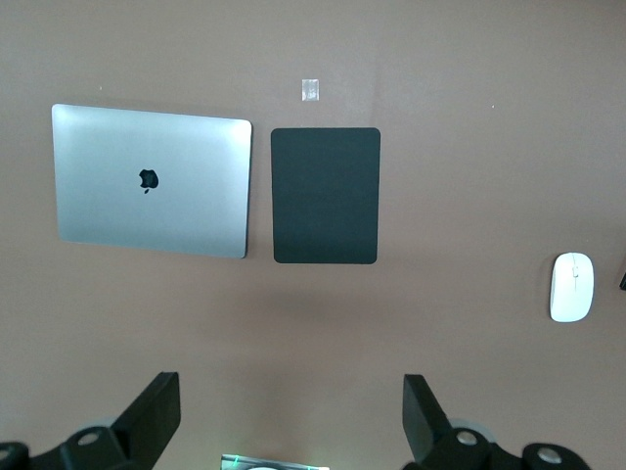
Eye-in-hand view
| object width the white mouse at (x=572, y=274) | 6 centimetres |
